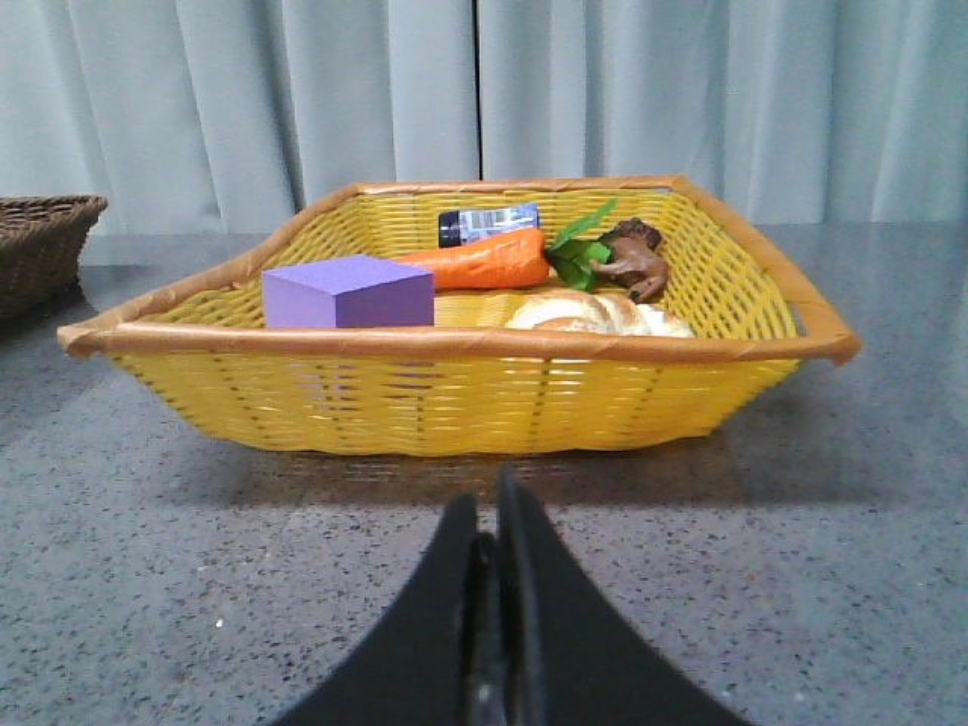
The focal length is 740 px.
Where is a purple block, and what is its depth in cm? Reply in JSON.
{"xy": [357, 291], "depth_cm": 33.0}
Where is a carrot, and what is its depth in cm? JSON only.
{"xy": [508, 257], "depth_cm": 52.0}
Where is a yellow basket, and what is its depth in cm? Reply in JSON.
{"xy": [465, 384], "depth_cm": 27.1}
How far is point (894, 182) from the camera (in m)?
0.709
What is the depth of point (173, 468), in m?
0.343
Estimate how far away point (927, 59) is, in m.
0.664
